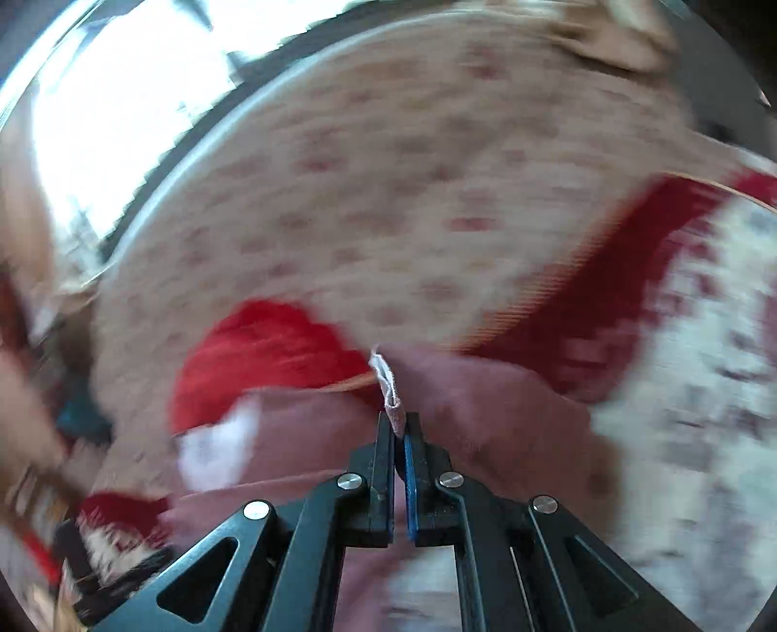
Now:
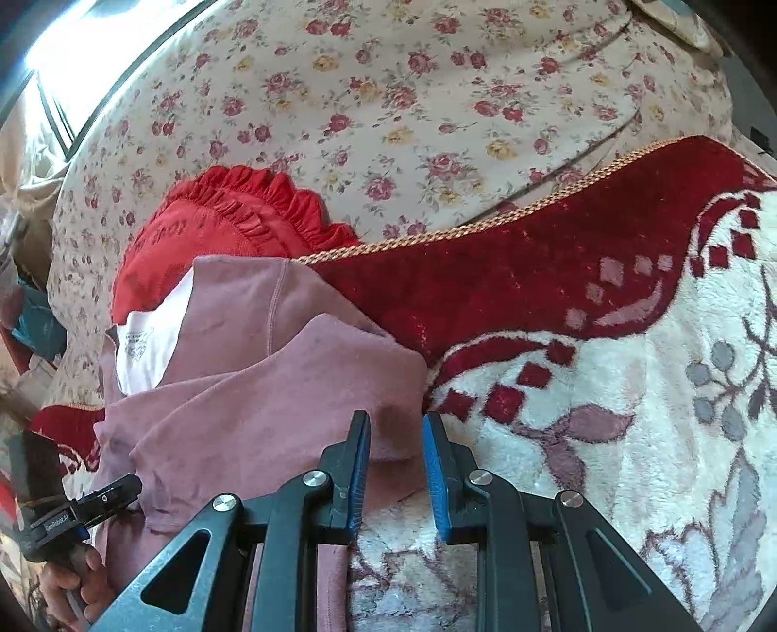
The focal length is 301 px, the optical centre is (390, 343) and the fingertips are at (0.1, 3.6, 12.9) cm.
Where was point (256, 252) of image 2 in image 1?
[298, 377]
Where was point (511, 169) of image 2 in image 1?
[491, 280]
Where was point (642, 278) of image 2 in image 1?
[608, 348]
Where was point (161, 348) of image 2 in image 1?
[225, 458]
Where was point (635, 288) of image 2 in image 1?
[601, 359]
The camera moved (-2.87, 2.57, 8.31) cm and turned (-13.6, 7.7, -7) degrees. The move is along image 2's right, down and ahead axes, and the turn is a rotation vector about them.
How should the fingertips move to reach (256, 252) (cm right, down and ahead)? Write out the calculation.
Match in image 1: (298, 377)
Lens distortion: too large to triangulate
Estimated depth ≈ 22.0 cm
Right of the camera ≈ -11.0 cm
Down from the camera ≈ -7.5 cm
Offset = (right, down, depth) − fingertips = (-11.0, -7.5, 22.0) − (0.1, 3.6, 12.9) = (-11.1, -11.1, 9.1) cm
Would the fingertips close on that exact spot? no
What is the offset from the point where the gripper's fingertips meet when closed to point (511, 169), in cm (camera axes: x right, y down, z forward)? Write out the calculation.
Match in image 1: (491, 280)
Lens distortion: too large to triangulate
Estimated depth ≈ 22.6 cm
Right of the camera ≈ 11.1 cm
Down from the camera ≈ -16.0 cm
Offset = (right, down, depth) − fingertips = (11.1, -16.0, 22.6) − (0.1, 3.6, 12.9) = (11.0, -19.6, 9.7) cm
Would the fingertips close on that exact spot? no
